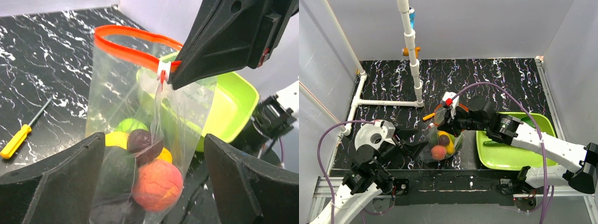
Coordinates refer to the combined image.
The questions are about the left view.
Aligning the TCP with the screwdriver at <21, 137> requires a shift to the left.
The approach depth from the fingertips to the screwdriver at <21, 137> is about 109 mm.
